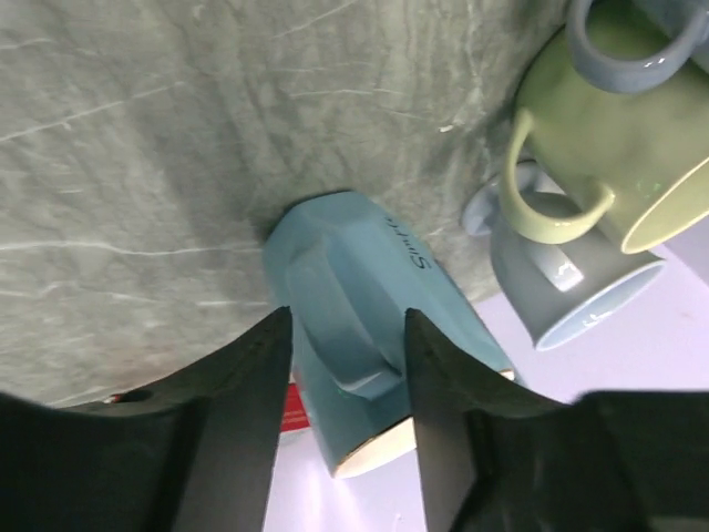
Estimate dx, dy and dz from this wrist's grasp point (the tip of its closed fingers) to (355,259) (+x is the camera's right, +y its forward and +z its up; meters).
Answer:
(0.002, 0.018, 0.020)

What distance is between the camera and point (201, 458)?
0.07 m

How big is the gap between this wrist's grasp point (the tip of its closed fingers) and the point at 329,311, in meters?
0.007

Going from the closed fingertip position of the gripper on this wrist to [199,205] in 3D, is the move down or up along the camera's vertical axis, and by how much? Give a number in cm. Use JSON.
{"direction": "up", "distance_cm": 4.3}

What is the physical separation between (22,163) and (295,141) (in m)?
0.09

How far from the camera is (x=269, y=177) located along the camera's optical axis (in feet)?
0.61

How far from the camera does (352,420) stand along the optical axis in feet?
0.48

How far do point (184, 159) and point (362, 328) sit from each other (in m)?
0.09

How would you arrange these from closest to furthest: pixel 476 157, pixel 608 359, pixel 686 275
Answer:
pixel 476 157 → pixel 608 359 → pixel 686 275

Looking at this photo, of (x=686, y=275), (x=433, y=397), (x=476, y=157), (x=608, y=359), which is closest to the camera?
(x=433, y=397)

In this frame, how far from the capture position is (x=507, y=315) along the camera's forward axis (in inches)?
19.88

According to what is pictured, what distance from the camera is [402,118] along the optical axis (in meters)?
0.19

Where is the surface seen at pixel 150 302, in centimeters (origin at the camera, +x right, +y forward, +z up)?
(-10.5, 21.4, -1.9)

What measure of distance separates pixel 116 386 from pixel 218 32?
22.0 cm

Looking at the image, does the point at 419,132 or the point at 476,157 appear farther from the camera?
the point at 476,157

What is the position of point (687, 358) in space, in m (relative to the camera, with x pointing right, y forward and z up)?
(0.367, 0.487, -0.107)

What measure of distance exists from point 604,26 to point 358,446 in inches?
7.43

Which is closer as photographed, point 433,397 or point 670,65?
point 433,397

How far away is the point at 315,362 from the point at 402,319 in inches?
1.48

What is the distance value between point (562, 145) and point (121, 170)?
18.0cm

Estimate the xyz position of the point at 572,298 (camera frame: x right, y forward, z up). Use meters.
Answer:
(0.106, 0.219, -0.018)

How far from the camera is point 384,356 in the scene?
14.2 centimetres

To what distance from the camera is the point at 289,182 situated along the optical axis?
0.19 metres

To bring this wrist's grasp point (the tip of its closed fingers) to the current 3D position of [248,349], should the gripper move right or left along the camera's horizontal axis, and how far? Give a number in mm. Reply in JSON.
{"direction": "left", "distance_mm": 22}

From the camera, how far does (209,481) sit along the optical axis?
0.07 metres

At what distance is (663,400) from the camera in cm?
3.4

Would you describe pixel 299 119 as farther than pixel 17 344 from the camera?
No
